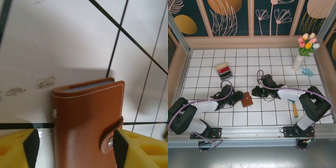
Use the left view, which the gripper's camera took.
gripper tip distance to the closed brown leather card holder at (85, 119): 1.3 cm.
